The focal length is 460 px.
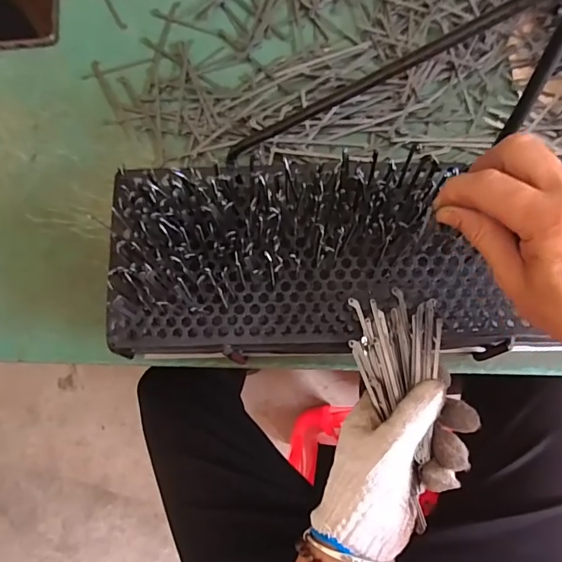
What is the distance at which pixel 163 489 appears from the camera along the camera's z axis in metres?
0.50

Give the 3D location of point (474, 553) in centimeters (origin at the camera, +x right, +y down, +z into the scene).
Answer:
(17.9, 25.3, 38.3)

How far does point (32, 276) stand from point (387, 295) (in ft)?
1.12

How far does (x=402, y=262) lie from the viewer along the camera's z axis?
13.85 inches

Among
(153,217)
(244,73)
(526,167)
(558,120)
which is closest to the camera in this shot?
(526,167)

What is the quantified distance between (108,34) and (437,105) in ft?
1.17

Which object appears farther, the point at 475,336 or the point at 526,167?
the point at 475,336

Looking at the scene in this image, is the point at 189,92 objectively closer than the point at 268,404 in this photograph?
Yes

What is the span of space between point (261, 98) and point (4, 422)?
0.98 meters

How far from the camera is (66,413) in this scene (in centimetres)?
103.5

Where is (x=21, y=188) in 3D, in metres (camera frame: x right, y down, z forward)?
(-0.260, -0.088, 0.494)

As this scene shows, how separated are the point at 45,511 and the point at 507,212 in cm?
114.1

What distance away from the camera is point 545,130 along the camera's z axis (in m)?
0.45

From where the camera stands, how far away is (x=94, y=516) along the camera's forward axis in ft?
3.17

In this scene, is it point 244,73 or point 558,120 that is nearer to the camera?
point 558,120

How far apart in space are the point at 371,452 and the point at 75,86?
1.574ft

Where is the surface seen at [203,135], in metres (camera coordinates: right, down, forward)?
(-0.076, -0.141, 0.488)

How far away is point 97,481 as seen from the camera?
38.05 inches

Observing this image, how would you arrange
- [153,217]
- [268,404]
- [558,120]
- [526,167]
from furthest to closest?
[268,404], [558,120], [153,217], [526,167]

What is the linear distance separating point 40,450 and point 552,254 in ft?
3.81

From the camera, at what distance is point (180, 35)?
531mm

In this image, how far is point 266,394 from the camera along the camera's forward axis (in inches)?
39.51

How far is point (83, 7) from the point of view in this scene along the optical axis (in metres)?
0.55
